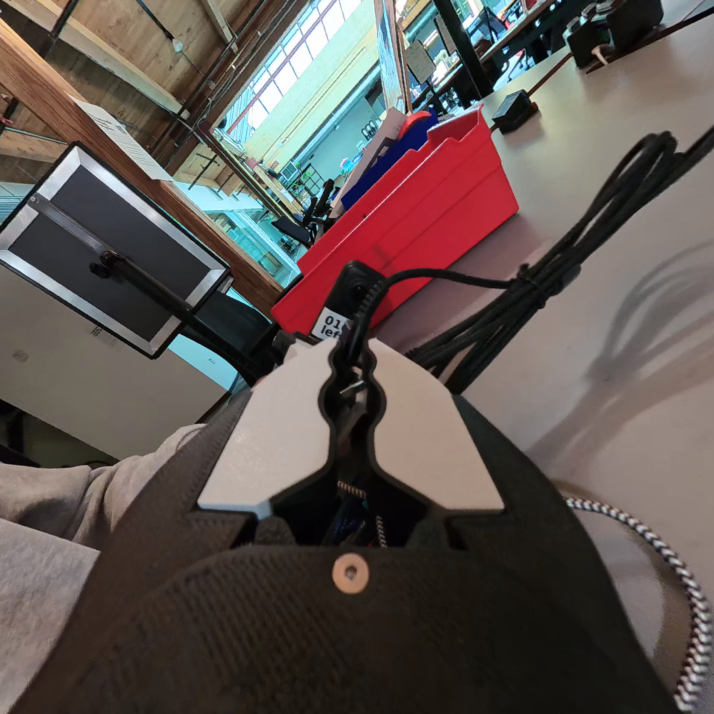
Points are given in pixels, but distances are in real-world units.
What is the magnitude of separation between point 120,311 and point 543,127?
0.78 m

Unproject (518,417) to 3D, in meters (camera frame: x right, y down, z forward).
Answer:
(0.088, 0.033, 0.169)

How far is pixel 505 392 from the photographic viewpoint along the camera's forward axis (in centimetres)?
18.6

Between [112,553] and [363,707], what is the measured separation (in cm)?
4.9

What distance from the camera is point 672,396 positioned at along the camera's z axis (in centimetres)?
12.8

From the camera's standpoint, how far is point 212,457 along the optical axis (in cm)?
7.4

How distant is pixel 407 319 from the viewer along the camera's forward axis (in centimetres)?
33.6

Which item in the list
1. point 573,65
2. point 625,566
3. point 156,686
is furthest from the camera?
point 573,65

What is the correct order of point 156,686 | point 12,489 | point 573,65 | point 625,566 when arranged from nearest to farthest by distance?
point 156,686 < point 625,566 < point 12,489 < point 573,65

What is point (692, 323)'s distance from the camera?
141 millimetres

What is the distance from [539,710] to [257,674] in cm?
3.6

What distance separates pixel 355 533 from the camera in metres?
0.17

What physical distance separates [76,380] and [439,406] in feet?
16.87

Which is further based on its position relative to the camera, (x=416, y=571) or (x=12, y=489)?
(x=12, y=489)

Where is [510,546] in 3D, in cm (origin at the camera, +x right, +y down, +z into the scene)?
(2.9, 3.6, 5.8)

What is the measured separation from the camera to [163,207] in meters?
1.62

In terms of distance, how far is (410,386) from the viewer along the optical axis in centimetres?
10.0

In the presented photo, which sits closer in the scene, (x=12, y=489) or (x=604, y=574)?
(x=604, y=574)

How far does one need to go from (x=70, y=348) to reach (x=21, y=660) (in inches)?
186.57

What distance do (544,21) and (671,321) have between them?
279.8cm

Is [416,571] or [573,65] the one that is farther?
[573,65]

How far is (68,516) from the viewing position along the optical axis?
0.31 metres

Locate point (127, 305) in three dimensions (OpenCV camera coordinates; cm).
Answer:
(-44.9, -10.1, 60.3)
